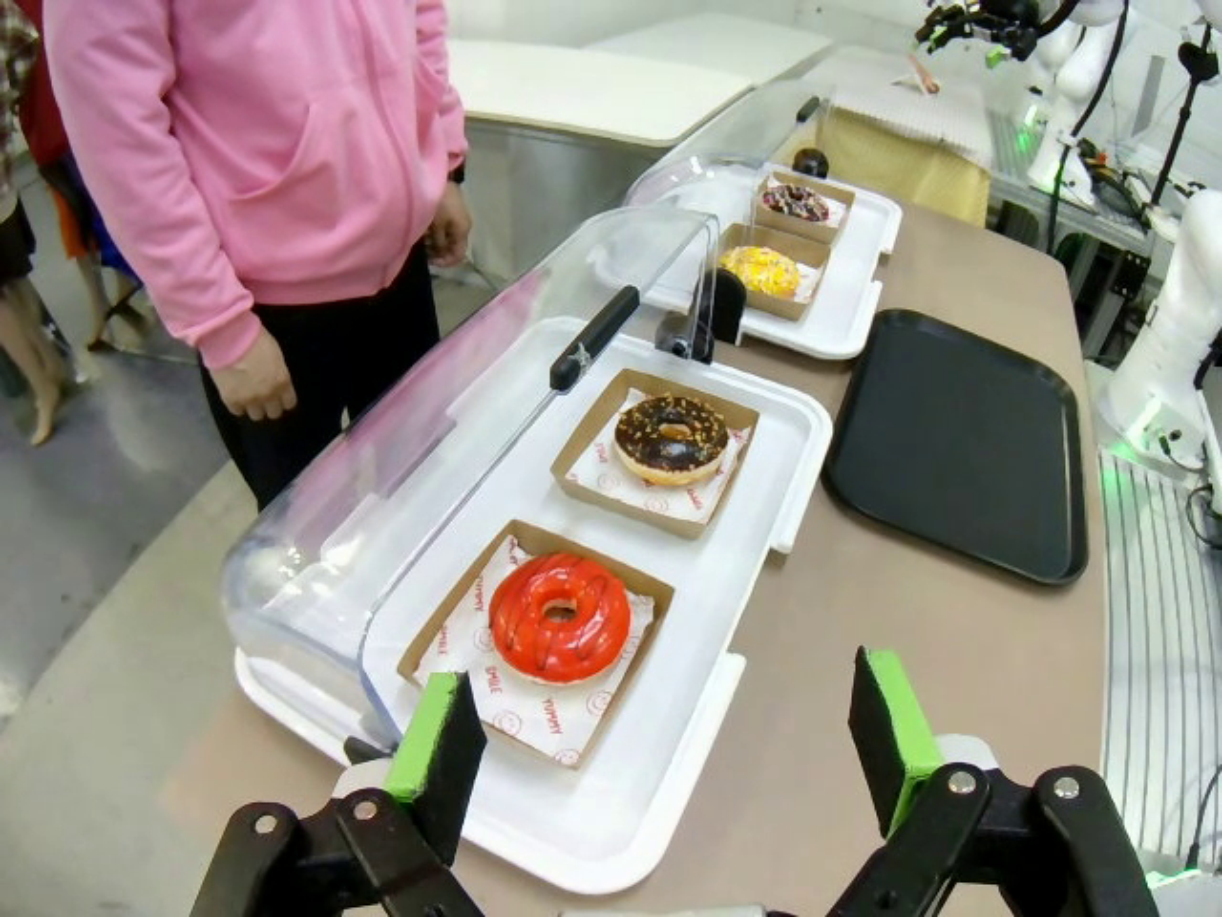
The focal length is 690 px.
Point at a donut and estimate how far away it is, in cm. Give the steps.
Pixel: (558, 612)
Edges: (489, 618), (629, 618)
Apparent size = 629 - 489 = 140 px
Real size: about 9.1 cm
Distance from the camera = focal length * real size / apparent size = 690 * 9.1 / 140 = 44.9 cm
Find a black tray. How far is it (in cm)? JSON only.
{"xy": [957, 449], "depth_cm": 61.6}
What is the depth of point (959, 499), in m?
0.57
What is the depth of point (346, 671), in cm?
28.0
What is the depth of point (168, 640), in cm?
131.6
